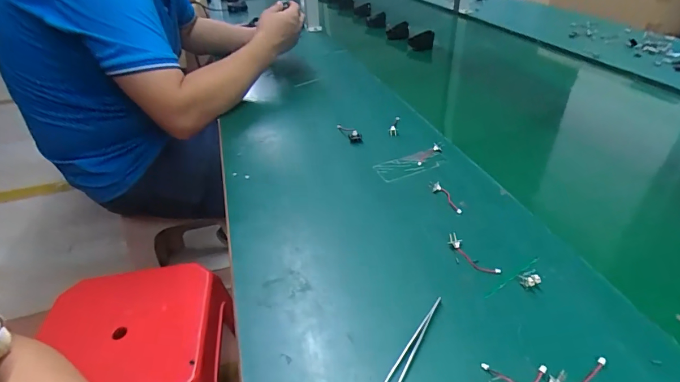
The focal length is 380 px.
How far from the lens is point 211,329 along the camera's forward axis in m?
0.750

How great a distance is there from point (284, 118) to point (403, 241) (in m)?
0.396

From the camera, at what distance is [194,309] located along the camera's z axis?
739 mm

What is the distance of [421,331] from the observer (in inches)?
12.81

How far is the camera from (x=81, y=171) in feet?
3.001

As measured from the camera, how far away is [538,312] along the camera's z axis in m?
0.338

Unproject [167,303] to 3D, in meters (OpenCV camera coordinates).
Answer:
(-0.334, 0.219, 0.733)

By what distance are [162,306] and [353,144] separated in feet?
1.590

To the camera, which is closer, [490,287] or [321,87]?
[490,287]

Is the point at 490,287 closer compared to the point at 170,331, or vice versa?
the point at 490,287

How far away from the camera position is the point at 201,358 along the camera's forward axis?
716 mm

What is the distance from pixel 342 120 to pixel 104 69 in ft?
1.552

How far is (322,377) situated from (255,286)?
0.390ft

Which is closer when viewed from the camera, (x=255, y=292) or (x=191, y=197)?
(x=255, y=292)

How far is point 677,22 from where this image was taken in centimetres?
188.9

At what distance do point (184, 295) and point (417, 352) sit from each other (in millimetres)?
571

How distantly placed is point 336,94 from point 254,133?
20.5 cm

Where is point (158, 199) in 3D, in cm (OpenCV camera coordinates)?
(-44.5, 2.0, 92.8)

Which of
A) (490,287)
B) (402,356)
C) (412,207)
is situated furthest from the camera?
(412,207)

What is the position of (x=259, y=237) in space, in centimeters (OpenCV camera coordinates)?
(-9.9, 5.6, 46.3)

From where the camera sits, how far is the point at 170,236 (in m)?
1.582

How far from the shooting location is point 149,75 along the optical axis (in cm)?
70.3

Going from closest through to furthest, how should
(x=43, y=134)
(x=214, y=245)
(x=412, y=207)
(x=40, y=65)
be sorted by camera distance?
(x=412, y=207)
(x=40, y=65)
(x=43, y=134)
(x=214, y=245)
